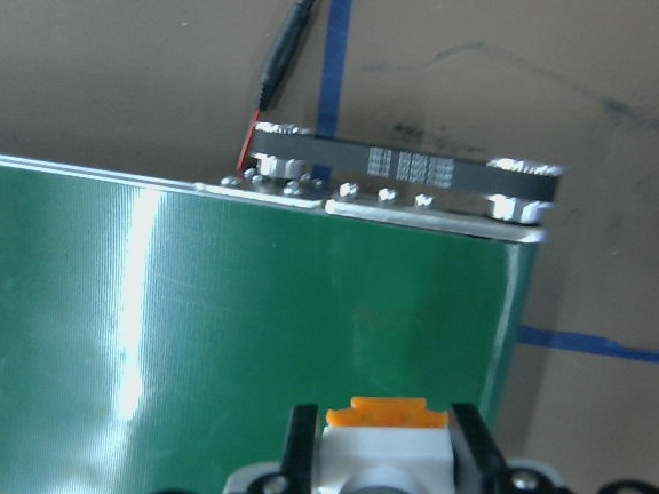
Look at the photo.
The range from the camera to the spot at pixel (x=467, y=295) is 19.7 cm.
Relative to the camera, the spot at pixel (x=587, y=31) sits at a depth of 23.3 cm.
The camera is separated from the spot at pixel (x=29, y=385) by 23.1 cm.
